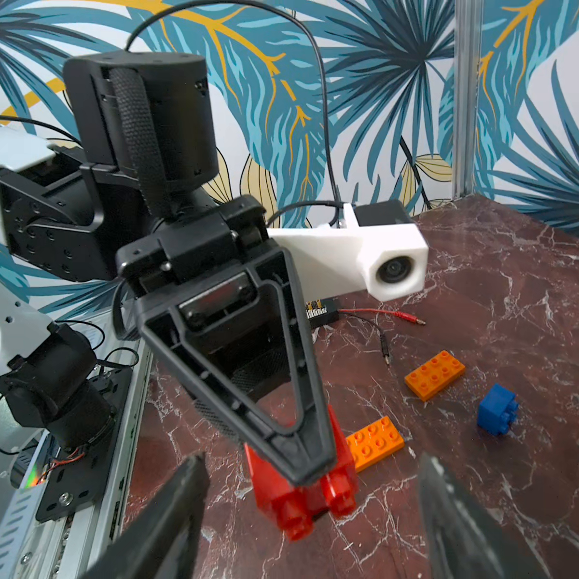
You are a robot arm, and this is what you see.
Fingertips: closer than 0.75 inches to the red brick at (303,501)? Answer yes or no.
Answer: No
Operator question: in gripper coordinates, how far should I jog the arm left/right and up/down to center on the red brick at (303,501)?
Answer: 0.1 inches left and 1.1 inches down
